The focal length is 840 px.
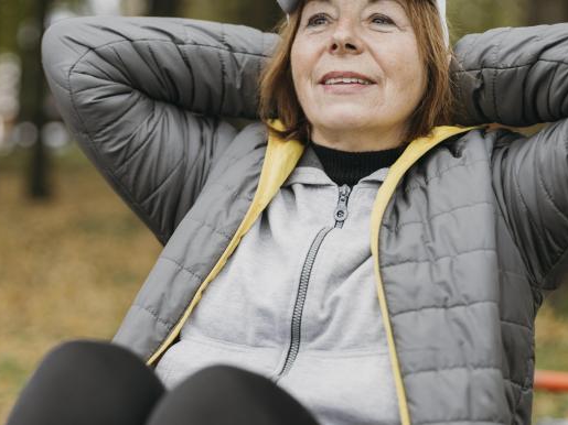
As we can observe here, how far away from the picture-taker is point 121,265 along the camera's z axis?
1044 centimetres

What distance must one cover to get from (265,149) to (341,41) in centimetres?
39

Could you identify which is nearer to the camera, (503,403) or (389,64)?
(503,403)

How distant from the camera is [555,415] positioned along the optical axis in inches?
195

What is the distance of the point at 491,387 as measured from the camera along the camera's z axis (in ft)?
6.06

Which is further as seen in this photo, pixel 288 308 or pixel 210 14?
pixel 210 14

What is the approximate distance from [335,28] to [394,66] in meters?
0.20

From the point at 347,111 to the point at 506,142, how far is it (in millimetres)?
441

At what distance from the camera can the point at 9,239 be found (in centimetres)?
1158

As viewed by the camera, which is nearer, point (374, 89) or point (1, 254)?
point (374, 89)

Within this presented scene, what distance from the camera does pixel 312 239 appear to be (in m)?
2.22

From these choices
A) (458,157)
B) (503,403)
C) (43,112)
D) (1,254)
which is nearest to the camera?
(503,403)

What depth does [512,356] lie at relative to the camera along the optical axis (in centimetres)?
201

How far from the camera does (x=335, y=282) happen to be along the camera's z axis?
7.06 feet

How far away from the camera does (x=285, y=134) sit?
98.0 inches

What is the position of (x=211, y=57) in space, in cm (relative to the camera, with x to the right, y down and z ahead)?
(-23, -49, 263)

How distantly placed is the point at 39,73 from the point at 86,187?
7.59 feet

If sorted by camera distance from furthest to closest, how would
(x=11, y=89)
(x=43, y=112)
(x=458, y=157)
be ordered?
(x=11, y=89) > (x=43, y=112) > (x=458, y=157)

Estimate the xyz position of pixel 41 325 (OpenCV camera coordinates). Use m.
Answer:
(-2.33, 1.08, 7.99)

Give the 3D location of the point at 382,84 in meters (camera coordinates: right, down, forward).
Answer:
(0.27, -0.35, 2.30)

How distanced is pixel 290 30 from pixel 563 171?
0.91 metres

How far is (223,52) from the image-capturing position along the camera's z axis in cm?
265

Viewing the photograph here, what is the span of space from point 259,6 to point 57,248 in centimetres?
423
